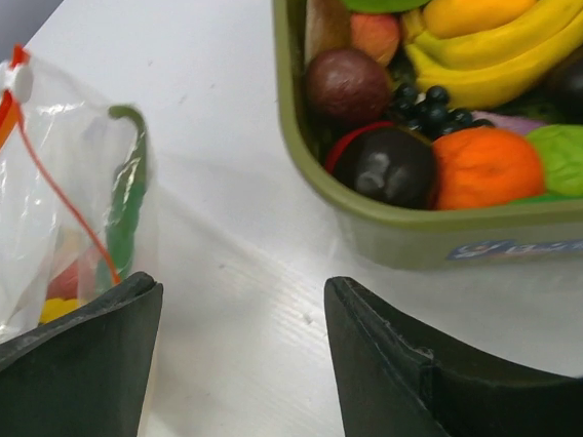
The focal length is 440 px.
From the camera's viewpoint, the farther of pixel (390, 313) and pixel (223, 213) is pixel (223, 213).
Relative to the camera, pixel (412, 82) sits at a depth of 395 millimeters.
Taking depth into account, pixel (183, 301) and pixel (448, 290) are 222 millimeters apart.
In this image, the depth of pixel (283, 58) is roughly 257 millimeters.
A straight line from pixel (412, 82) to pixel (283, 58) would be 177 millimeters long.
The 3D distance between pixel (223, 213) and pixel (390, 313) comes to 321 millimeters.
